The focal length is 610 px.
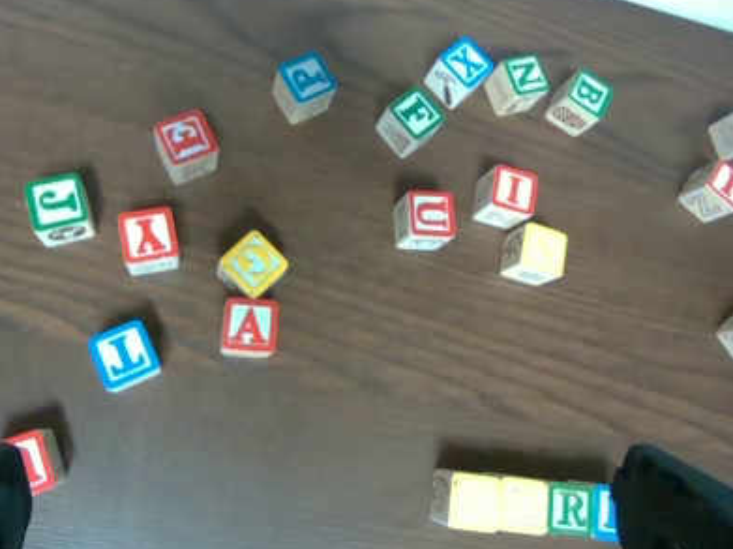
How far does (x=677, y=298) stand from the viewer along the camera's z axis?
46.3 centimetres

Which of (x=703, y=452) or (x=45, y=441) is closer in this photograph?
(x=45, y=441)

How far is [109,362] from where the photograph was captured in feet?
1.042

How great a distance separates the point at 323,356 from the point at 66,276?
0.162 metres

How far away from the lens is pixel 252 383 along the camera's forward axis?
0.365 m

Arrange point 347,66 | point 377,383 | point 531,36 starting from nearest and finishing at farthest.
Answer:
point 377,383 → point 347,66 → point 531,36

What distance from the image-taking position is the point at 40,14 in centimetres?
37.9

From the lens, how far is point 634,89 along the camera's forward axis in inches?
19.59

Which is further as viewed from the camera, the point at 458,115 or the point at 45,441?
the point at 458,115

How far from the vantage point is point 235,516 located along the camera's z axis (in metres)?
0.347

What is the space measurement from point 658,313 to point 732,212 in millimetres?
92

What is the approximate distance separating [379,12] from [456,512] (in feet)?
1.136

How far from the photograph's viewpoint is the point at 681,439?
1.435 ft

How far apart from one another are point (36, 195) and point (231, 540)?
0.734 feet

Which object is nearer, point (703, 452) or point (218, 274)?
point (218, 274)

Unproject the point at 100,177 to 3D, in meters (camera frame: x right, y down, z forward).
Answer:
(-0.167, -0.061, 0.367)

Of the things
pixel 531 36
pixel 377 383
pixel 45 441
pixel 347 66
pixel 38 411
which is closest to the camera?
pixel 45 441

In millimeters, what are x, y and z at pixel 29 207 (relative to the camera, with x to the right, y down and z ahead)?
(-188, -38, 323)

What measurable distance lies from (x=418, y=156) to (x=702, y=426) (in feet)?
0.897

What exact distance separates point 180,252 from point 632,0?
0.426 metres

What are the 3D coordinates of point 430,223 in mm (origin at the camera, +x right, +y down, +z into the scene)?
(39, -32, 388)

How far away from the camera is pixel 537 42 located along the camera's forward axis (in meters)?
0.482

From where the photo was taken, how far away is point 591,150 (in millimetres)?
472
